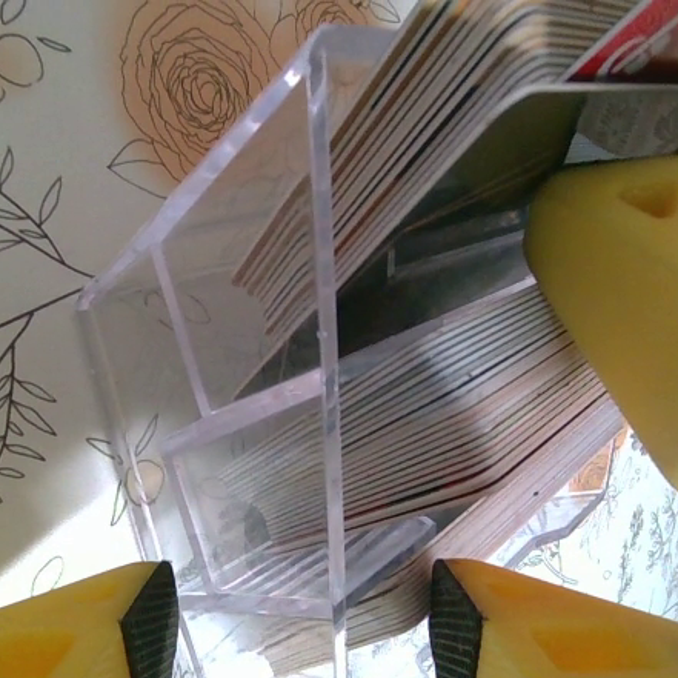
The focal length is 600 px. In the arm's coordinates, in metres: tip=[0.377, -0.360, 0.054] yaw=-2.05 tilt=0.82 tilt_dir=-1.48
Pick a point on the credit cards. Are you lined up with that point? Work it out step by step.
Credit cards: pixel (437, 446)
Going straight down, the gripper lands at: (299, 589)
Error right in the picture ≈ 0.003 m
Error up in the picture ≈ 0.024 m
Picture right, in the arm's axes = (cos(yaw), sin(yaw)) = (cos(-2.05), sin(-2.05)) = (-0.461, -0.887)
Picture up, in the arm's axes = (-sin(yaw), cos(yaw)) = (0.887, -0.461)
Move = error right × picture right + error up × picture up = 0.003 × (-0.461, -0.887) + 0.024 × (0.887, -0.461) = (0.020, -0.014) m
New position = tip + move = (0.377, -0.360) + (0.020, -0.014) = (0.397, -0.374) m
Length of the move = √(0.020² + (-0.014)²) = 0.024 m
Lined up (within 0.02 m)? 0.024 ≥ 0.02, so no
